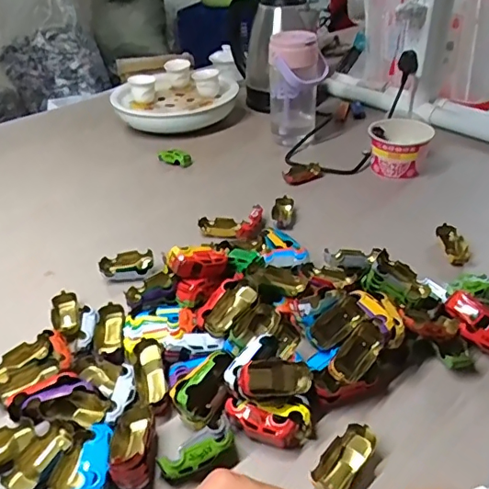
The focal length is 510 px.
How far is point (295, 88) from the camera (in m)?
0.83
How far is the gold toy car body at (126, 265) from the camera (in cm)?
62.7
